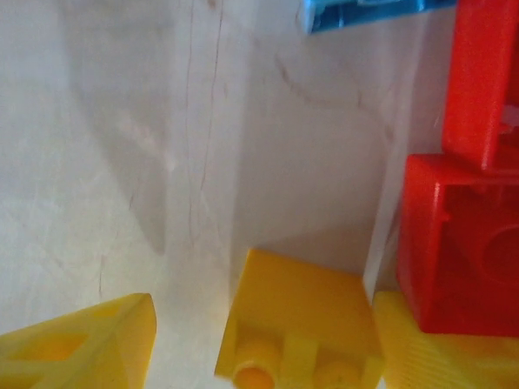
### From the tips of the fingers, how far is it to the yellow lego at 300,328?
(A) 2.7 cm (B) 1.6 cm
(A) 2.7 cm

